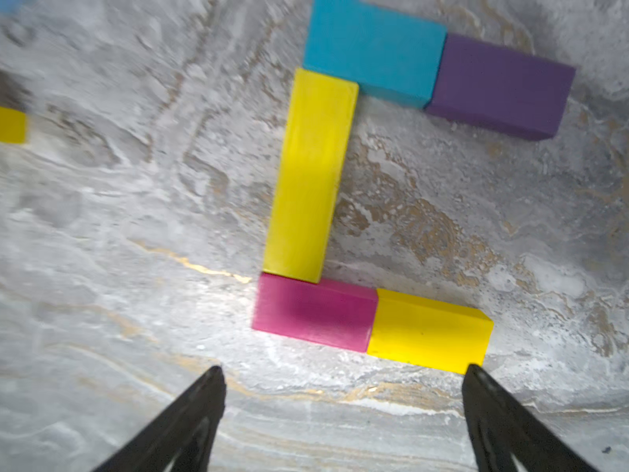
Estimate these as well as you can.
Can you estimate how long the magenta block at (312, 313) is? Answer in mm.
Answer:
59 mm
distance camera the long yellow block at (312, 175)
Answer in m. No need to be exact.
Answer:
0.12 m
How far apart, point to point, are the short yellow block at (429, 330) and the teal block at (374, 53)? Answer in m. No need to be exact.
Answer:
0.13 m
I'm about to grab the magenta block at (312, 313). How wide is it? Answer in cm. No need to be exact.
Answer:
3 cm
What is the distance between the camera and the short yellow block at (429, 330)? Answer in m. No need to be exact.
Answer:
0.14 m
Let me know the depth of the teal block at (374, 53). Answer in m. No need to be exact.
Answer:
0.12 m
